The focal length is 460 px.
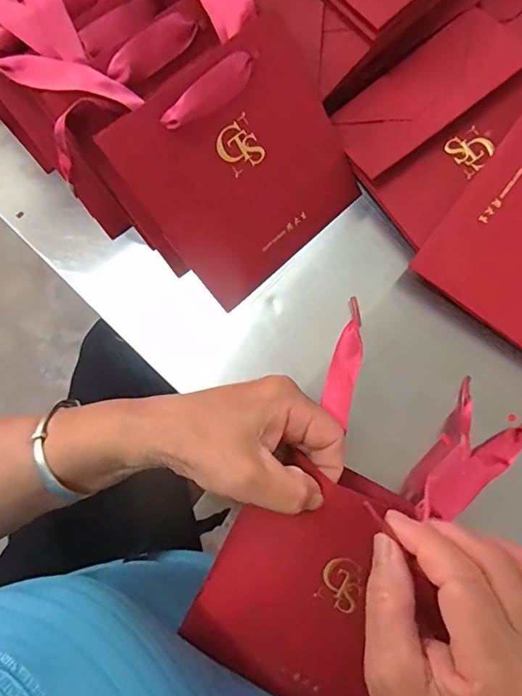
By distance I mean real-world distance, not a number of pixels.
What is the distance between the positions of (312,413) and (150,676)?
143mm

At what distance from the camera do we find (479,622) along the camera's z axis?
0.615 feet

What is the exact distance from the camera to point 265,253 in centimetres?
32.9

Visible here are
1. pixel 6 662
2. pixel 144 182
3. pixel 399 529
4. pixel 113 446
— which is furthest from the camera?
pixel 144 182

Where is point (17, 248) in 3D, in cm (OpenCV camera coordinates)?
(-63.6, -26.3, 121.5)

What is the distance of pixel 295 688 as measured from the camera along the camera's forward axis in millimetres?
278

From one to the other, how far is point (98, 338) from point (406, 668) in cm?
47.9

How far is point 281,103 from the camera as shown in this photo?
29.2 centimetres

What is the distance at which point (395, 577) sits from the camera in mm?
217

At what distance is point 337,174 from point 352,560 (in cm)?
25.6

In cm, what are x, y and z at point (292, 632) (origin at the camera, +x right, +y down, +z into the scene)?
(1.8, 16.2, 27.0)

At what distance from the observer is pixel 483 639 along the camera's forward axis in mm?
185

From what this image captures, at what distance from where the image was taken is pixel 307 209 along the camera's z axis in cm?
33.2

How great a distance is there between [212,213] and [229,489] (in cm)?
17.7

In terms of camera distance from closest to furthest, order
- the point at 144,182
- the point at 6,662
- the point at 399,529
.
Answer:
the point at 6,662
the point at 399,529
the point at 144,182

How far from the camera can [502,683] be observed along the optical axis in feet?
0.578

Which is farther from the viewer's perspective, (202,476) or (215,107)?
(215,107)

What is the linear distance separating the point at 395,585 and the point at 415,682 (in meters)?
0.035

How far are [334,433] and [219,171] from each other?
17.6cm

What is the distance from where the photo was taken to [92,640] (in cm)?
21.2

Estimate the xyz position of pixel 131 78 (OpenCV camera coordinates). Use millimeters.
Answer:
(-78, -162, 275)

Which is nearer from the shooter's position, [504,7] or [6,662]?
[6,662]

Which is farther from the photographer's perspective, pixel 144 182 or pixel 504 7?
pixel 504 7
